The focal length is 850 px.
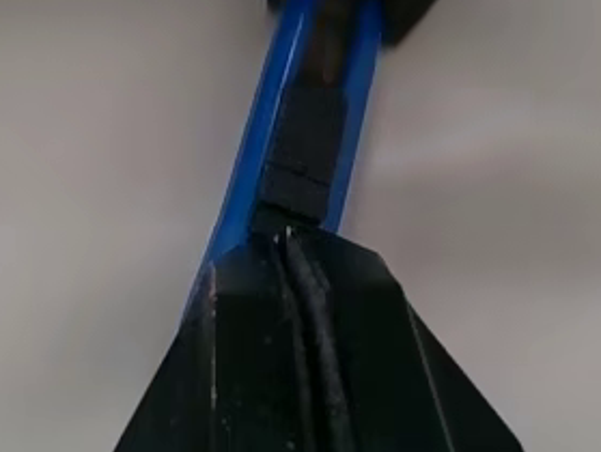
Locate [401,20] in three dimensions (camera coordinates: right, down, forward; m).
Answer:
(0.014, -0.029, 0.120)

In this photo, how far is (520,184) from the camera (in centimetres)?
12.0

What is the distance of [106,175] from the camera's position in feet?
0.365

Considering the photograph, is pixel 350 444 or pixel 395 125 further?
pixel 395 125

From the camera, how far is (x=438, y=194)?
0.117 metres

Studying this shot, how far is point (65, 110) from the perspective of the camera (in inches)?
4.48

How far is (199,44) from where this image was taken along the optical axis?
0.120 m

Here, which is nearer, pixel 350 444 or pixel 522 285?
pixel 350 444

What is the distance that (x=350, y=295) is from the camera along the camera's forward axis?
0.243 ft

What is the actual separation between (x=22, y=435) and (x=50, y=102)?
0.045m

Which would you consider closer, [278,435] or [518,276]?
[278,435]

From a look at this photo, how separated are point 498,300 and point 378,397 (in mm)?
52

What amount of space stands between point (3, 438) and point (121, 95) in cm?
4.7

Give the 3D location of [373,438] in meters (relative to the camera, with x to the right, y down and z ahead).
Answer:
(0.005, 0.015, 0.061)

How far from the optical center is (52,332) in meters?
0.103

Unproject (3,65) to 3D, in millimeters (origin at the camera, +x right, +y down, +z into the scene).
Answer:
(-41, -22, 115)

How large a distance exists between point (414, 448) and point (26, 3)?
3.48 inches

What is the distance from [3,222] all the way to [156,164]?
0.069 feet

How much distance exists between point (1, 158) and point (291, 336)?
5.9cm

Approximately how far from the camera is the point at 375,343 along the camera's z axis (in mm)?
70

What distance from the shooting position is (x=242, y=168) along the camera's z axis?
10.8 cm
